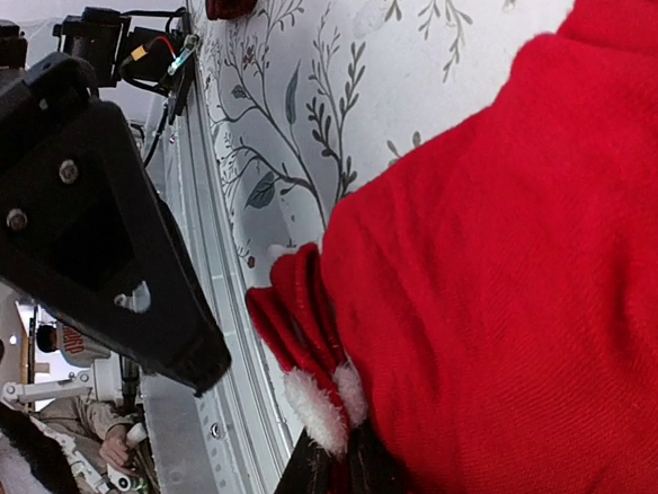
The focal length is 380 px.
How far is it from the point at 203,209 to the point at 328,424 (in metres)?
0.203

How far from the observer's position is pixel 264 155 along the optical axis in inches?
6.73

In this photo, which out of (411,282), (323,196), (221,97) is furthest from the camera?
(221,97)

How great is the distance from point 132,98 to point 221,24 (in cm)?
47.7

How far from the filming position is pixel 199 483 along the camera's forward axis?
26.1 centimetres

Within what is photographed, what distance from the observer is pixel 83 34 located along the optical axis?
28.9 centimetres

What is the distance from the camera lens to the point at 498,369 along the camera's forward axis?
0.063m

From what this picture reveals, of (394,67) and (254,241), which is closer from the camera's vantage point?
(394,67)

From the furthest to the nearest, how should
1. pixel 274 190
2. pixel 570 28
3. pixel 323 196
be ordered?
pixel 274 190, pixel 323 196, pixel 570 28

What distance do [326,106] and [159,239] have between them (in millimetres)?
74

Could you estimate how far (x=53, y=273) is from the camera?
8.5 cm

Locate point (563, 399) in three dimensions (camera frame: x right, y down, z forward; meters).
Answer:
(0.038, 0.025, 0.052)

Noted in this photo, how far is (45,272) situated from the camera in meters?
0.084

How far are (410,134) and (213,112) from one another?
7.86 inches

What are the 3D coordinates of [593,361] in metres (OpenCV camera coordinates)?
(0.041, 0.018, 0.049)

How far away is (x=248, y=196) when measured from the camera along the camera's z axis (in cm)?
18.4

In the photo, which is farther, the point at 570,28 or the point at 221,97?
the point at 221,97

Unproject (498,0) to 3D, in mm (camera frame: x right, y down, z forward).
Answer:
(39, -57, 71)

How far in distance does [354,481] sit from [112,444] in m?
0.963

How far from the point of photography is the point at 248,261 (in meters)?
0.180

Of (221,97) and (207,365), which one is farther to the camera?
(221,97)

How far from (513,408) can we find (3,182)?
13.8cm

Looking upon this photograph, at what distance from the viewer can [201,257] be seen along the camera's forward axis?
249 mm
